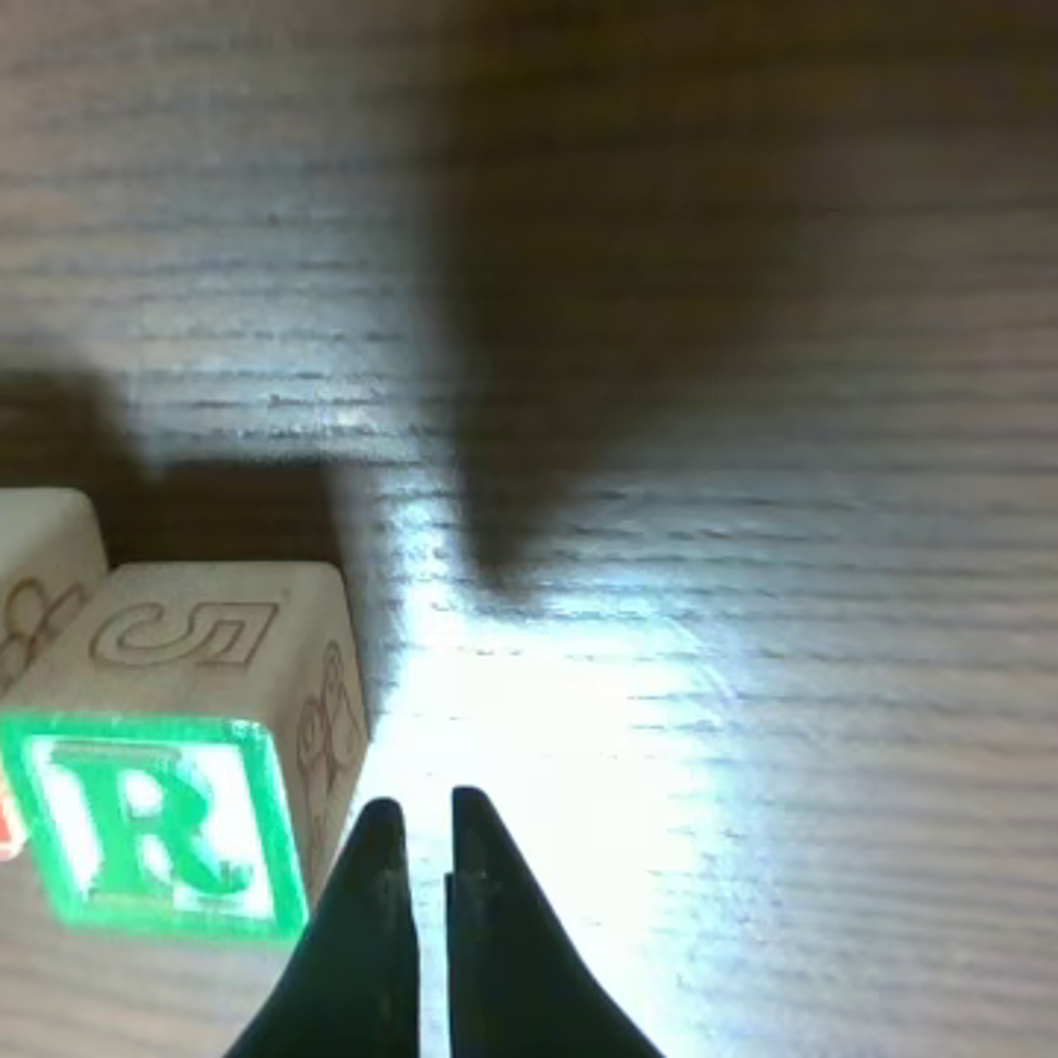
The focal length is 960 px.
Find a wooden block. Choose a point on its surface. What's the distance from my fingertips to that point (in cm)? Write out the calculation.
Where the fingertips would meet: pixel (397, 874), depth ≈ 9.5 cm
Wooden block: pixel (183, 730), depth ≈ 9.0 cm
Forward = object depth - fingertip depth = 9.0 - 9.5 = -0.5 cm
Right of the fingertips ≈ -2.0 cm
Down from the fingertips ≈ -1.5 cm
Total distance = sqrt(forward^2 + right^2 + down^2) = sqrt((-0.5)^2 + (-2.0)^2 + (-1.5)^2) = 2.5 cm
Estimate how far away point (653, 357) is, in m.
0.096
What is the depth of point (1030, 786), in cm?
11.0
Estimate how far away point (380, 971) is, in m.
0.063
